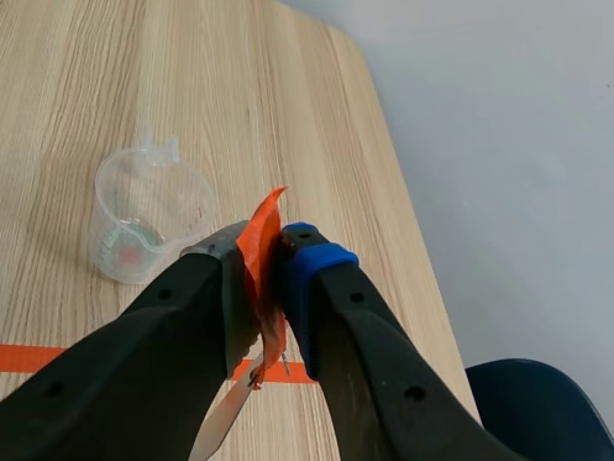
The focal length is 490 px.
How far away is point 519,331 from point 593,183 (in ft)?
1.406

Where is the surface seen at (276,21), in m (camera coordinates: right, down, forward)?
(-0.051, -0.348, 0.804)

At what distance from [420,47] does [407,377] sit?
903mm

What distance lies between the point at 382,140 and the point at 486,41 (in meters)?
0.271

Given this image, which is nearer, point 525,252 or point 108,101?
point 108,101

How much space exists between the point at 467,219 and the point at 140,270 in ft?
2.632

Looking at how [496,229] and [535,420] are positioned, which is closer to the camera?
[535,420]

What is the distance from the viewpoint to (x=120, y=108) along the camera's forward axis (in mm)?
527

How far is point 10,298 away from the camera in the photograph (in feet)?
1.202

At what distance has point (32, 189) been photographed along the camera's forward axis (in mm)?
424

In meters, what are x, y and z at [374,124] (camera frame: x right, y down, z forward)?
(0.111, -0.173, 0.783)

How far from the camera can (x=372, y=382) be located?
0.067 m

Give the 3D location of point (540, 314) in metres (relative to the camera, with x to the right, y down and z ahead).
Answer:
(0.540, 0.194, 1.097)

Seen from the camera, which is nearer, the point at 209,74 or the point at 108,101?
the point at 108,101

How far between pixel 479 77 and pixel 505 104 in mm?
69

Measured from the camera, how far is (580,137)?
848mm

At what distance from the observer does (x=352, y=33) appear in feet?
2.989

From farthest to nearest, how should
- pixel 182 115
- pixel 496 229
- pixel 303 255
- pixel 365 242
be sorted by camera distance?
pixel 496 229 > pixel 365 242 > pixel 182 115 > pixel 303 255

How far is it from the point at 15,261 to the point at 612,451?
0.623 meters

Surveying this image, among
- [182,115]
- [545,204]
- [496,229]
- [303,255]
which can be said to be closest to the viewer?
[303,255]

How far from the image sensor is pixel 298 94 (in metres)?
0.719

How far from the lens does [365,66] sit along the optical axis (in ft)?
2.892

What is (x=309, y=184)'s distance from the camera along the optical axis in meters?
0.618
